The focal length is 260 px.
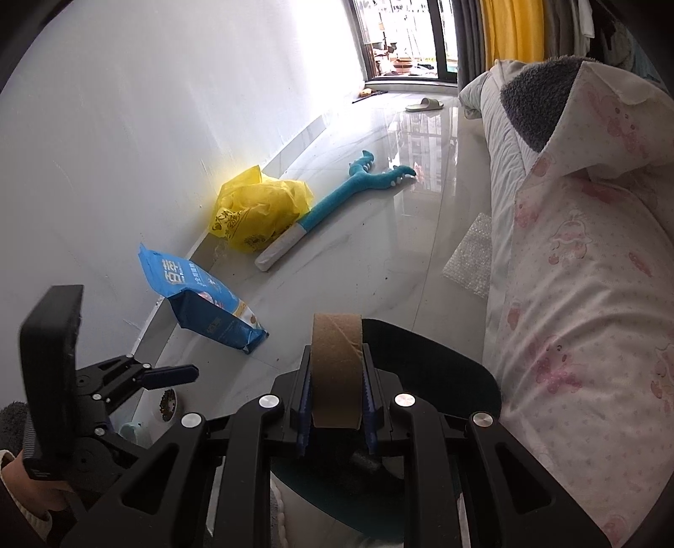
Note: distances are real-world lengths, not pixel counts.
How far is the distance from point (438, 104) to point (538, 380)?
1.649m

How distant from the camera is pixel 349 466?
16.06 inches

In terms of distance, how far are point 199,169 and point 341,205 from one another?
0.500m

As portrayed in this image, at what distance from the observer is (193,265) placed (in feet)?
1.764

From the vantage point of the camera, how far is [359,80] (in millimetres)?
1515

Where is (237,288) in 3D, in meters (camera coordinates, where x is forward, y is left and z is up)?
(0.756, 0.304, -0.014)

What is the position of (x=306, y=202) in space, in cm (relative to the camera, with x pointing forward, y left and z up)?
(79.9, 9.4, 26.2)

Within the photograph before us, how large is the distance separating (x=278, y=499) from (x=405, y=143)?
4.407ft

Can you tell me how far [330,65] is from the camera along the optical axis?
1.153 metres

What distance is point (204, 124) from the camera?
2.138 ft

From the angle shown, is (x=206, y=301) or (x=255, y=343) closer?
(x=206, y=301)

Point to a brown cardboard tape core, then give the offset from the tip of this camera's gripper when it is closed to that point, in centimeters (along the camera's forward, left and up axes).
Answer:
(337, 350), offset (-2.7, 0.1, 1.0)

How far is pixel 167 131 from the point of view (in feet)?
1.779

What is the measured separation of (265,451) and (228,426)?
0.016 meters

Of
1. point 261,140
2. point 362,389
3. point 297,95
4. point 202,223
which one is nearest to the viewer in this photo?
point 362,389

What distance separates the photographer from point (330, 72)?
1.179 metres

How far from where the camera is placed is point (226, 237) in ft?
2.381

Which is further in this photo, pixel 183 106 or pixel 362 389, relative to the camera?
pixel 183 106
